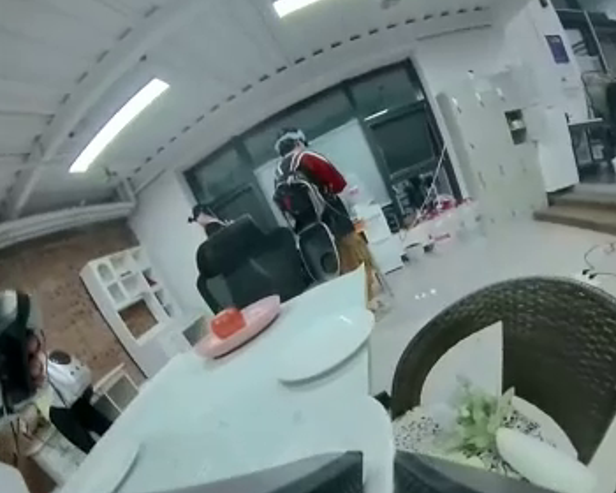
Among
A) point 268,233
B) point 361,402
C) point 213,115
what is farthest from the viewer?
point 213,115

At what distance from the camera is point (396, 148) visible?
3669 millimetres

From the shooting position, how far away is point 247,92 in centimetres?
354.9

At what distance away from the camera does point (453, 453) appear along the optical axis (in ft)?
1.200

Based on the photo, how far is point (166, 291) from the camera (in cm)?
404.5

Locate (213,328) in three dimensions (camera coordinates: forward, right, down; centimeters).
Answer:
(62.6, -23.2, 18.5)

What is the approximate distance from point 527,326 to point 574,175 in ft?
12.007

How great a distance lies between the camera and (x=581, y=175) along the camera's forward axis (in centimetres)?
264.1

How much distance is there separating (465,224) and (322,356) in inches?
133.69

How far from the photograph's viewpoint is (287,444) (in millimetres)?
196

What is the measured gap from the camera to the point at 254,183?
415.0 cm

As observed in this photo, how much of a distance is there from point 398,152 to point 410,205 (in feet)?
2.510

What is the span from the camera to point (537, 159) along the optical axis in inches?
100.76

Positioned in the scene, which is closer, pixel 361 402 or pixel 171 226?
pixel 361 402

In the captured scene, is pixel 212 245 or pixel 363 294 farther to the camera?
pixel 212 245

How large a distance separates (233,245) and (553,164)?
11.894ft

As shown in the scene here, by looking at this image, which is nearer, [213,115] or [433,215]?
[433,215]

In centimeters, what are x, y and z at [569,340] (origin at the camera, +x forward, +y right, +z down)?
(27.2, 40.8, 12.4)

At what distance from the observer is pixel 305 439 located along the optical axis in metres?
0.190

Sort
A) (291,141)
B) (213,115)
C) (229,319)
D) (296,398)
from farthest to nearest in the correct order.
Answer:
1. (213,115)
2. (291,141)
3. (229,319)
4. (296,398)

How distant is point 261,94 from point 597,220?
160.58 inches

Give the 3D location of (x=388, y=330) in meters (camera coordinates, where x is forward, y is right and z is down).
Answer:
(1.899, 0.603, 0.629)

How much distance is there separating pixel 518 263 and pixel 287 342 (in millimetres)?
2215
